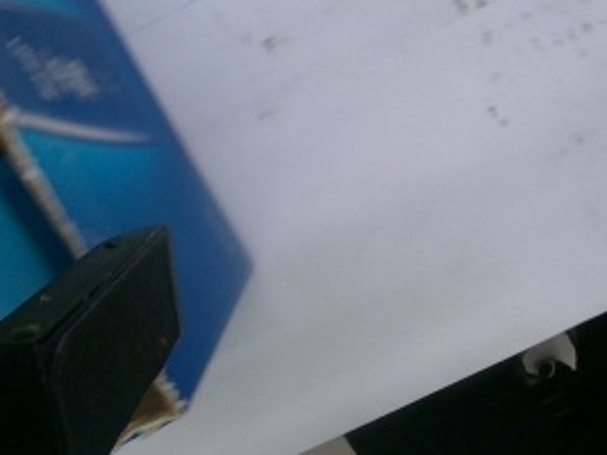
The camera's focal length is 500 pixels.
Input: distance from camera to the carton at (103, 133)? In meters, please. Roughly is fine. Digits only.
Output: 0.21
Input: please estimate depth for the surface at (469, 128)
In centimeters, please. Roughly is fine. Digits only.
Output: 30
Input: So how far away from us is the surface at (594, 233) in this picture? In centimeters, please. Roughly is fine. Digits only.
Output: 31
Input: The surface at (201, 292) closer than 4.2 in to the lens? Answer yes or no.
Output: no
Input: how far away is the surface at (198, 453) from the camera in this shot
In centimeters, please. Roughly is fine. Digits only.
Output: 35
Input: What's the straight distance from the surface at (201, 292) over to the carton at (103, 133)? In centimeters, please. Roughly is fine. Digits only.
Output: 8
